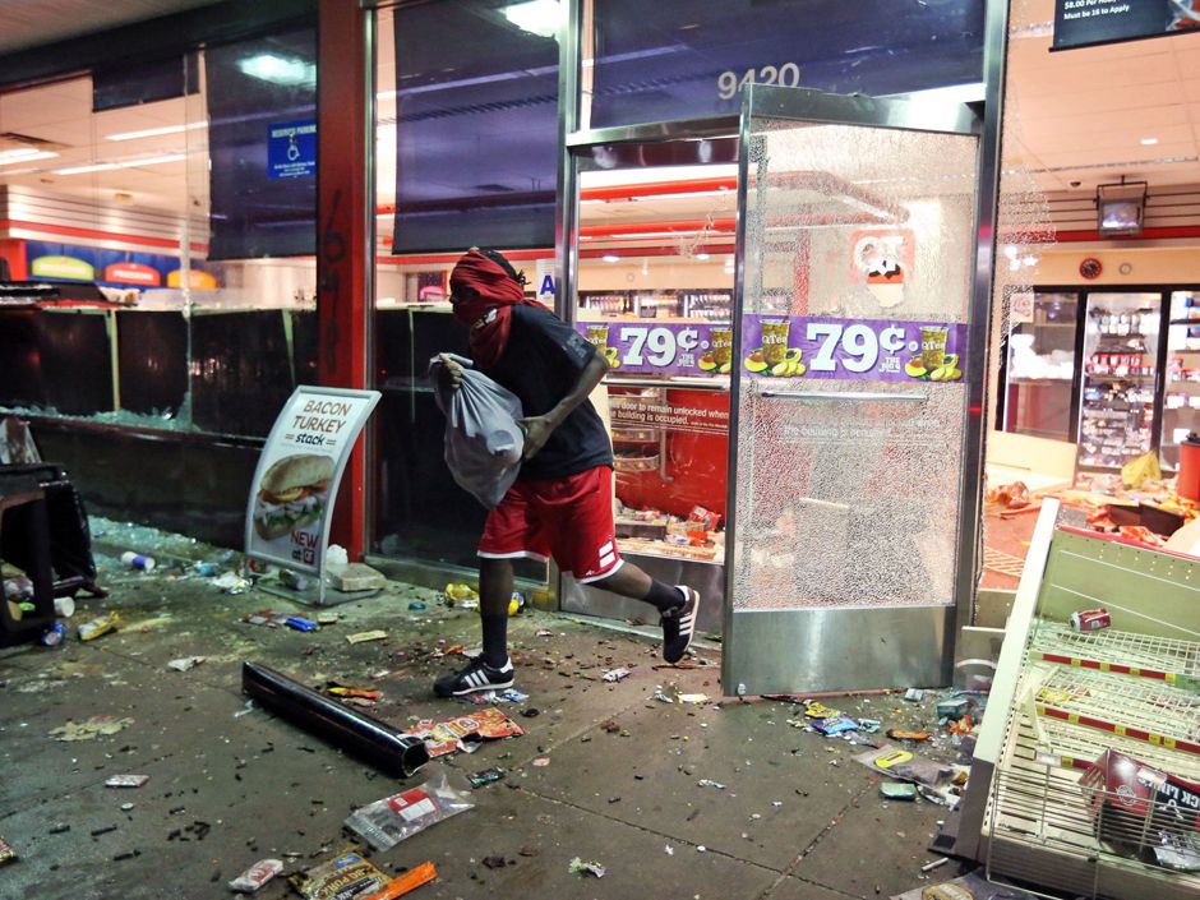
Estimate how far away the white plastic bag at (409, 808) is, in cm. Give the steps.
Edge pixels: (357, 837), (455, 788)
Physical span ≈ 32.9 cm
Span in pixels = √((455 − 357)² + (837 − 788)²) = 110 px
Focal length ≈ 920 px
Distance = focal length × physical span / span in pixels = 920 × 32.9 / 110 = 275.2 cm
